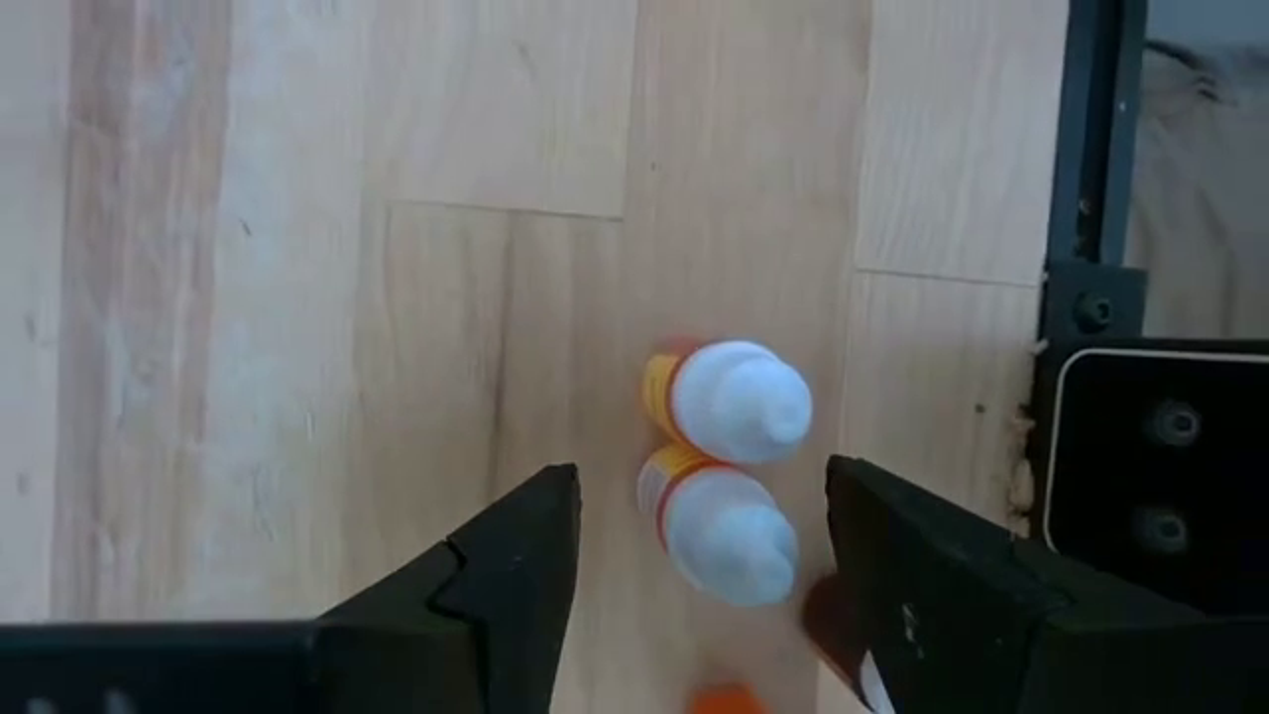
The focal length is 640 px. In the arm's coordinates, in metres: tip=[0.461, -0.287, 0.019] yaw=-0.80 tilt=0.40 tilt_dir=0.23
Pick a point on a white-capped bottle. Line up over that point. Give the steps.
White-capped bottle: at (724, 532)
Where the gripper would land: (698, 475)
Error right in the image ≈ -0.003 m
Error up in the image ≈ -0.004 m
Image right, in the arm's axes = (cos(yaw), sin(yaw)) = (cos(-0.80), sin(-0.80)) = (0.697, -0.717)
Image up, in the arm's axes = (-sin(yaw), cos(yaw)) = (0.717, 0.697)
Move = error right × image right + error up × image up = -0.003 × (0.697, -0.717) + (-0.004) × (0.717, 0.697) = (-0.005, -0.001) m
New position = tip + move = (0.461, -0.287) + (-0.005, -0.001) = (0.456, -0.288) m
Length of the move = √((-0.005)² + (-0.001)²) = 0.005 m
Lined up already (within 0.02 m)? 0.005 < 0.02, so yes
